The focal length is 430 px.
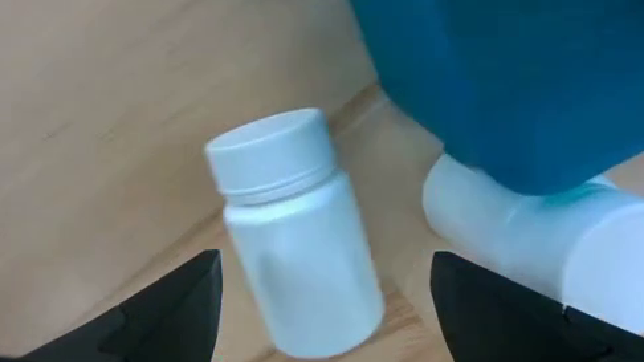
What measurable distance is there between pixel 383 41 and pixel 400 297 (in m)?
0.10

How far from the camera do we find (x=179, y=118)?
0.14 m

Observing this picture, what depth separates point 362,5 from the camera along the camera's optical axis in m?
0.13

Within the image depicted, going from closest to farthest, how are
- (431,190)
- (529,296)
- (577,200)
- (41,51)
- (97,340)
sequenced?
(97,340) < (529,296) < (577,200) < (41,51) < (431,190)

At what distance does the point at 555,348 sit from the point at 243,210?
7.4 centimetres

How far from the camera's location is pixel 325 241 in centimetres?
11.4

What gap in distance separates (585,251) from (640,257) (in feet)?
0.05

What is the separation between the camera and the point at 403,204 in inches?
6.47

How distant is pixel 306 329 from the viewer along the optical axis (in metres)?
0.12

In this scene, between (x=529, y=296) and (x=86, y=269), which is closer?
(x=529, y=296)

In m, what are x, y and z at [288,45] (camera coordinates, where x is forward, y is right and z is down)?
(0.141, -0.011, -0.044)

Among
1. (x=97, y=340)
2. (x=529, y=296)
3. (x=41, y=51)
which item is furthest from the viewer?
(x=41, y=51)

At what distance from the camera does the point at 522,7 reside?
0.511 feet

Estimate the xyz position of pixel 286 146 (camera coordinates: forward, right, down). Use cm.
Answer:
(10.9, -0.9, -0.9)

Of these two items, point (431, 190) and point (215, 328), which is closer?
point (215, 328)

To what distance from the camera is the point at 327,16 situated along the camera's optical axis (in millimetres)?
142

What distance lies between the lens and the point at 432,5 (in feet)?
0.27

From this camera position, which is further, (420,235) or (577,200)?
(420,235)

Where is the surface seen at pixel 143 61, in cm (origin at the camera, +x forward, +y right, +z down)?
(13.3, -5.6, -3.8)

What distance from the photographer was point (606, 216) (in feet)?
0.33

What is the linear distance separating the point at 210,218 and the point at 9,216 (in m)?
0.07

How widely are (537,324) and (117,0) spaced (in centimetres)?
13.6
